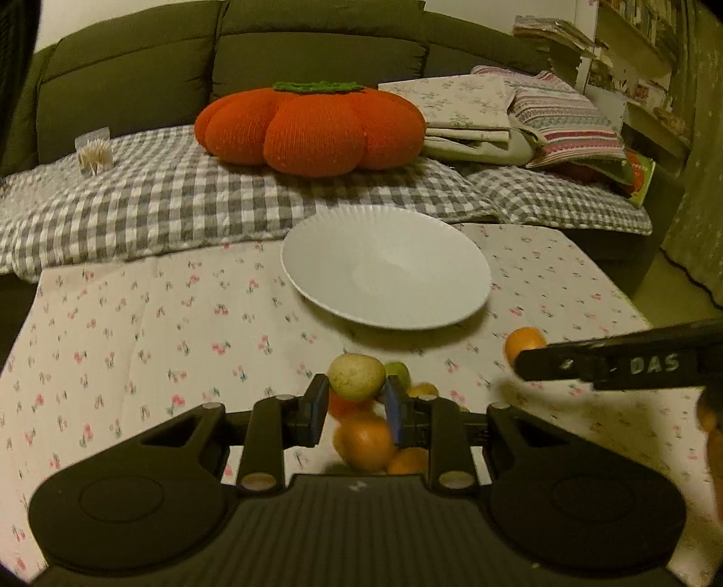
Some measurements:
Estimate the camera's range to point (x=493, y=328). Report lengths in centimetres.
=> Roughly 32.0 centimeters
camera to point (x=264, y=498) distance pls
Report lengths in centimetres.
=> Roughly 5.5 centimeters
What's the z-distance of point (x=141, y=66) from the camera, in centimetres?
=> Roughly 57.7 centimeters
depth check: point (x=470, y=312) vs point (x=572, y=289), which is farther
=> Point (x=572, y=289)
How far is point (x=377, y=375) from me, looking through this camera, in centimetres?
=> Roughly 15.3 centimeters
